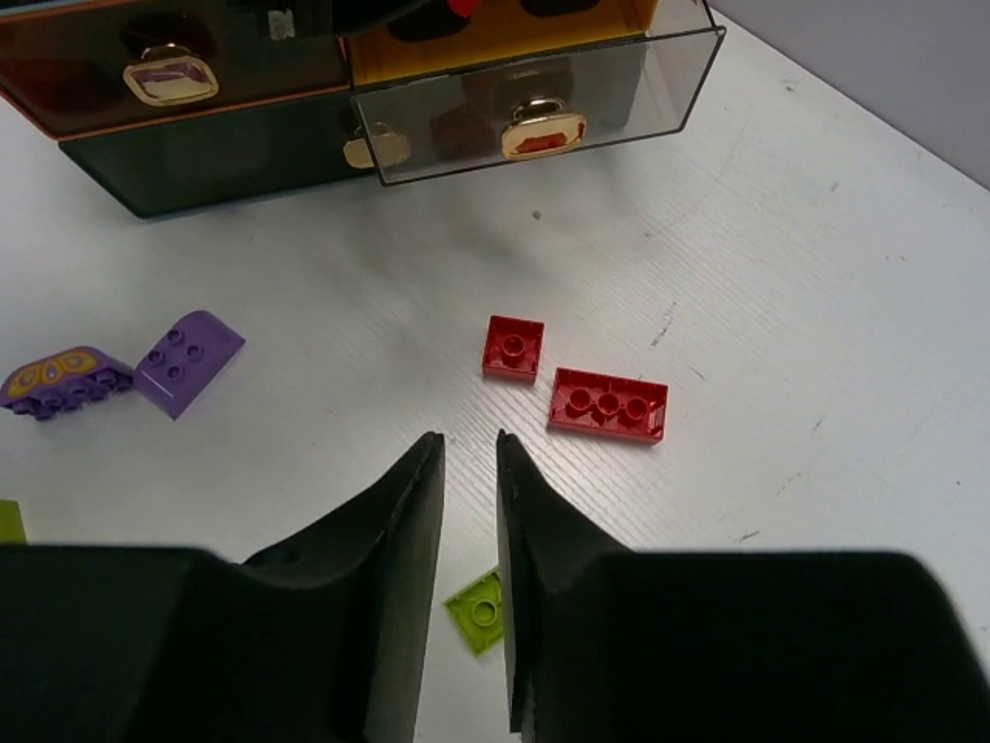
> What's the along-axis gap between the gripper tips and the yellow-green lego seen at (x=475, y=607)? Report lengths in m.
0.026 meters
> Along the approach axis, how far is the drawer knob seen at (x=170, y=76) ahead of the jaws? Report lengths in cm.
20.9 centimeters
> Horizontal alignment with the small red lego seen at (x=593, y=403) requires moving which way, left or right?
Right
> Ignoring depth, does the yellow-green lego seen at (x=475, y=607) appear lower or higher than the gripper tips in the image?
Lower
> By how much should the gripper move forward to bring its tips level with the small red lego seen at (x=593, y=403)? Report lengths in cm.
12.9 centimeters
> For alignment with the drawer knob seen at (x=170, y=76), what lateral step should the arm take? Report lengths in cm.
14.9 centimeters left
